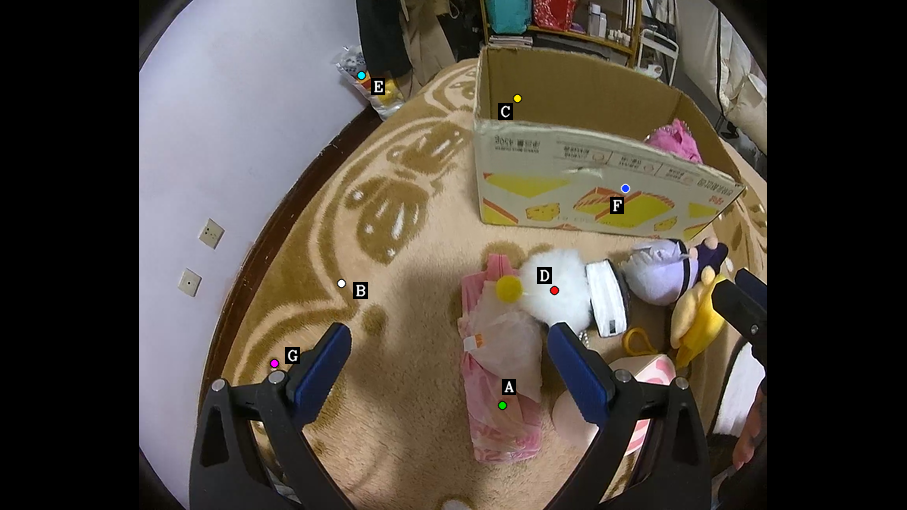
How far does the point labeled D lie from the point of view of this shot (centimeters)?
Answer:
13.0 cm
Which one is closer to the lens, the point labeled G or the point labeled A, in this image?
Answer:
the point labeled A
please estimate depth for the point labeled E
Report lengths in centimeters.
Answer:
78.1 cm
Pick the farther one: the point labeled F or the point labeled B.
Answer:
the point labeled B
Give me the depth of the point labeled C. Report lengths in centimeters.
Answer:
21.7 cm
